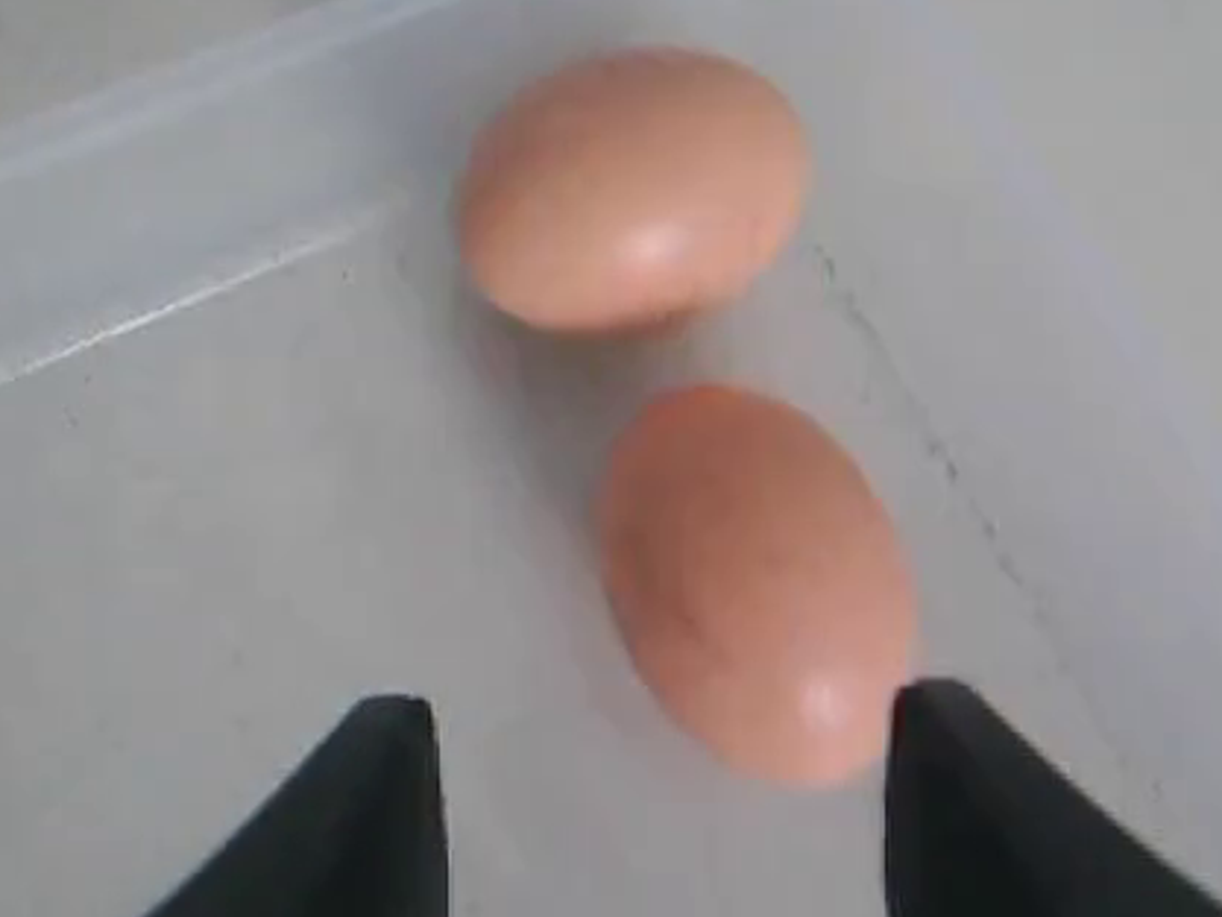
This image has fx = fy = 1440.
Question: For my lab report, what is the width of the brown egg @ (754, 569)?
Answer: roughly 0.041 m

